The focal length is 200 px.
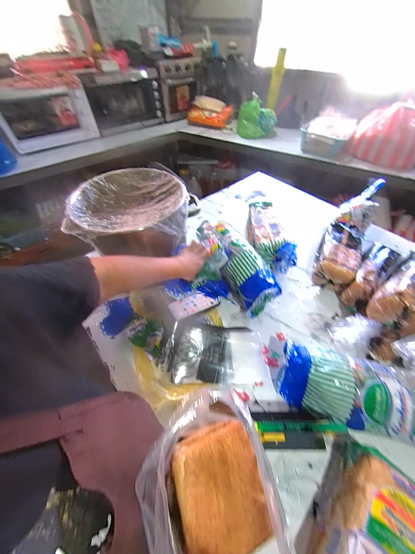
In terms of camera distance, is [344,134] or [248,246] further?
[344,134]

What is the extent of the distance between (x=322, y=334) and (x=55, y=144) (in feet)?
7.160

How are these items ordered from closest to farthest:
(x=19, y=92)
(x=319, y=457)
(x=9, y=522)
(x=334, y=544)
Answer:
1. (x=9, y=522)
2. (x=334, y=544)
3. (x=319, y=457)
4. (x=19, y=92)

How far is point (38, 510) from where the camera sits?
0.145 m

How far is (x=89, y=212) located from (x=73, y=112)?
1463mm

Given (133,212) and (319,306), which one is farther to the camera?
(319,306)

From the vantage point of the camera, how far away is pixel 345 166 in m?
1.476

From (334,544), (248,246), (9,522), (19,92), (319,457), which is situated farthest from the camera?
(19,92)

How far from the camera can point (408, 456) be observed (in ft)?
1.454

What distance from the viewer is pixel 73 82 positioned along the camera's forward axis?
1466mm

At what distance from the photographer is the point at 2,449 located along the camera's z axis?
14.6cm

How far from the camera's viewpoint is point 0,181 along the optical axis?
4.565 ft

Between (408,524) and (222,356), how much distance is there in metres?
0.401

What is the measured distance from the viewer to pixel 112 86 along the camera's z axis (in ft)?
4.942

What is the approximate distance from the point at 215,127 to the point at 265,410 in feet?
7.905

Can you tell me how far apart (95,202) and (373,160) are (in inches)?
72.10

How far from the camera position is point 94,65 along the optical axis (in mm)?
1408

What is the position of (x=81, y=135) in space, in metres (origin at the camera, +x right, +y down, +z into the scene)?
(-1.026, -1.152, 1.634)

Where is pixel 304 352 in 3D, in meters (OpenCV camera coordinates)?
(0.230, 0.179, 0.477)

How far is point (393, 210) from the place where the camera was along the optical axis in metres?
1.621

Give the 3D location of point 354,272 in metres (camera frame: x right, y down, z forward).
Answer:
(0.475, -0.015, 0.647)

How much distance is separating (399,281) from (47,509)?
0.729m

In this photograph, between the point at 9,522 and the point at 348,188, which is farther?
the point at 348,188
